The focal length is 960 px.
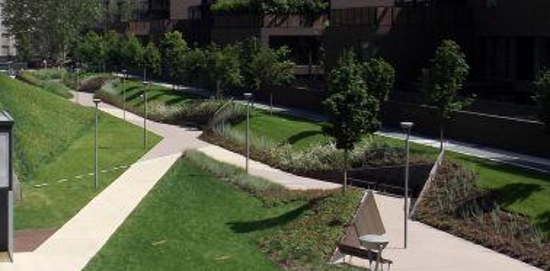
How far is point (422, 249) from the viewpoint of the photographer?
1350 inches

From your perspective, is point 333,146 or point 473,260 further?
point 333,146

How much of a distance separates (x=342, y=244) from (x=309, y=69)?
46179 millimetres

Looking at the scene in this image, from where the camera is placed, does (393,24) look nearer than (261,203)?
No

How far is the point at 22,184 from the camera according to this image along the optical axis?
45024 mm

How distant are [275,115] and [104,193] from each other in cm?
2237

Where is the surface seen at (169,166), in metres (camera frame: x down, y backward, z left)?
(1.65, -50.31, 5.56)

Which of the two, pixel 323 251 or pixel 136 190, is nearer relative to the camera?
pixel 323 251

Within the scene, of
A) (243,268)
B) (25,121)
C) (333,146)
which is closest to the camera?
(243,268)

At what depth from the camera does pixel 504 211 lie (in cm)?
3689

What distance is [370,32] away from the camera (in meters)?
61.3

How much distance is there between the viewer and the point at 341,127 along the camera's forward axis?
42.4 m

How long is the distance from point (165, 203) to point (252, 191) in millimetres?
4558

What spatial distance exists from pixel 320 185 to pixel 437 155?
5555 mm

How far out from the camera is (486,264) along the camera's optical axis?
3262 centimetres

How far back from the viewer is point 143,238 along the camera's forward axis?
3454 centimetres

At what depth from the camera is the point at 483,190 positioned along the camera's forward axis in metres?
39.0

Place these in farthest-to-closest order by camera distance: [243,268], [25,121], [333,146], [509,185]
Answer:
[25,121]
[333,146]
[509,185]
[243,268]

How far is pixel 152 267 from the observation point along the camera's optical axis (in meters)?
30.7

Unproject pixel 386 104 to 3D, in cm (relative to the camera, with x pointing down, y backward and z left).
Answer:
(-186, -5668, -643)

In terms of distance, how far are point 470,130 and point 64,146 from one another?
24.5 m

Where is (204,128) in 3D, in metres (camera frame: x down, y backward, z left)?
(-0.45, -65.93, 4.88)

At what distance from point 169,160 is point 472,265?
23600 mm
